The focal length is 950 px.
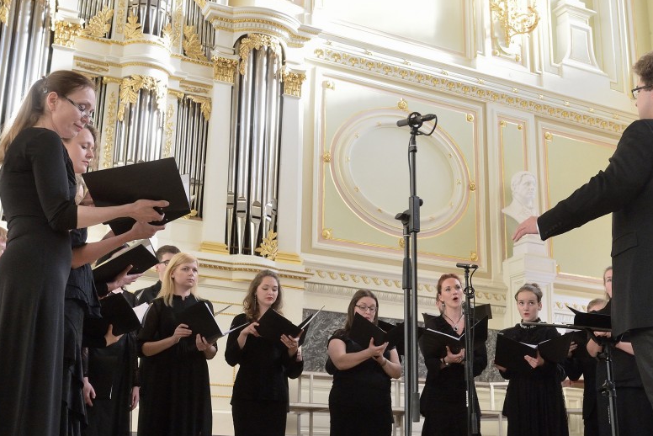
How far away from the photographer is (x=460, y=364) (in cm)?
481

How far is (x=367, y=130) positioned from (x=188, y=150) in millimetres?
1946

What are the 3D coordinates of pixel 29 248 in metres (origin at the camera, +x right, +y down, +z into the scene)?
(-0.79, 0.08, 2.61)

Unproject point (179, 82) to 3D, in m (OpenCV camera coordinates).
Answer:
(-1.35, -1.25, 8.91)

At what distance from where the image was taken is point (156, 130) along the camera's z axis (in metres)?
8.52

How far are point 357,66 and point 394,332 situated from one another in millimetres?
5831

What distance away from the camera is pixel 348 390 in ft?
15.9

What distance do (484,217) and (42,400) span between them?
7.83m

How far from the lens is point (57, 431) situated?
2.65 meters

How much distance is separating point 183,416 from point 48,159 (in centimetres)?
219

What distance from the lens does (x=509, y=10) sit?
10.7 m

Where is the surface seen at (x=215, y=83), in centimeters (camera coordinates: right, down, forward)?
(-104, -126, 897)

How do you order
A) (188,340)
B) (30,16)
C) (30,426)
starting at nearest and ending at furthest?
(30,426) → (188,340) → (30,16)

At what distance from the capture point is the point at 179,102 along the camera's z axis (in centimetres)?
888

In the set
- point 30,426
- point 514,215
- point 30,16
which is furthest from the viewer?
point 514,215

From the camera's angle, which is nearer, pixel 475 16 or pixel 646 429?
pixel 646 429

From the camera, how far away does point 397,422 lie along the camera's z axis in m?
7.32

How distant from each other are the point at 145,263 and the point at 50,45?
5.15 m

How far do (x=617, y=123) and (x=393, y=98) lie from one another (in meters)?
2.97

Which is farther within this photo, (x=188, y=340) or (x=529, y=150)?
(x=529, y=150)

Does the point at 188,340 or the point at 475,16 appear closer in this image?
the point at 188,340

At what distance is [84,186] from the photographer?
2.81 m

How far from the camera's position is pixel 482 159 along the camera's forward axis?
33.3ft
